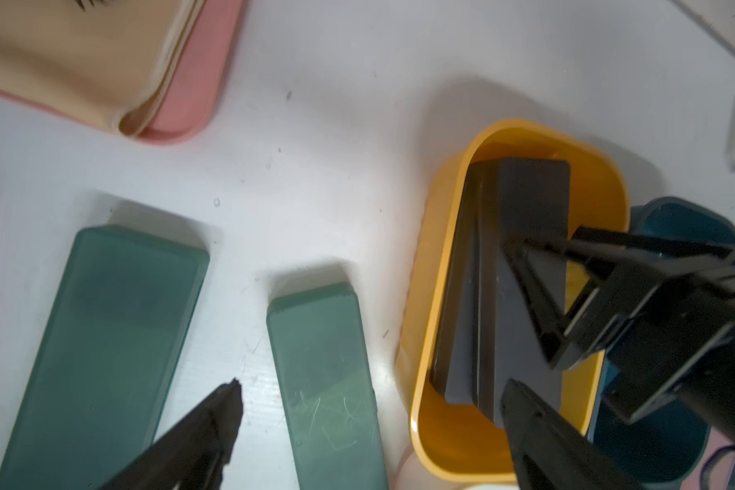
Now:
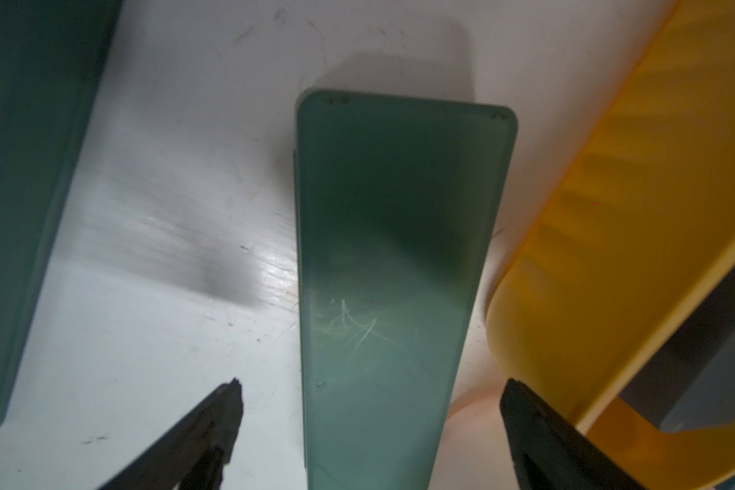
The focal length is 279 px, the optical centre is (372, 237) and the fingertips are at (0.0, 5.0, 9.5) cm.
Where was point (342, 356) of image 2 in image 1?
[307, 427]
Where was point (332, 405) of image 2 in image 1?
[309, 455]
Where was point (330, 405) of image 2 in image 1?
[308, 455]
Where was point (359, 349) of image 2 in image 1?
[315, 417]
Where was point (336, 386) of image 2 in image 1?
[308, 443]
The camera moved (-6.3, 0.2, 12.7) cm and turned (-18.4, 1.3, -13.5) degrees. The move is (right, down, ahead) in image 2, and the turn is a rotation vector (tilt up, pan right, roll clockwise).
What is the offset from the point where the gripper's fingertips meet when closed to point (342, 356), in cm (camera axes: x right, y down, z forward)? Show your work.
In image 1: (307, 427)
Lens distortion: small
Corrected for the turn = (307, 427) rotated by (18.4, -1.3, 13.5) degrees = (282, 300)
Parallax in x = 282 - 342 = -60 px
Pixels from centre = 282 - 372 = -90 px
Depth = (focal length * move right - pixels from centre * move ahead) / parallax = (279 * (-6.3) - (-90) * 12.7) / (-60) = (-1757.7 - (-1143)) / (-60) = -614.7 / (-60) = 10.2 cm
Right of the camera ≈ -1.1 cm
Down from the camera ≈ 4.2 cm
From the fingertips = (right, down, depth) - fingertips = (-1.1, 4.2, 10.2) - (0.0, 5.0, 9.5) = (-1.1, -0.8, 0.7) cm
Between the fingers? maybe
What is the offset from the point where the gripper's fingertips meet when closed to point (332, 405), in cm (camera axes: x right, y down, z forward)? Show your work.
In image 1: (309, 455)
Lens distortion: small, but non-square pixels can throw off triangulation
Depth by eye ≈ 12.1 cm
Right of the camera ≈ -1.7 cm
Down from the camera ≈ 6.9 cm
From the fingertips = (right, down, depth) - fingertips = (-1.7, 6.9, 12.1) - (0.0, 5.0, 9.5) = (-1.7, 1.9, 2.6) cm
Between the fingers? no
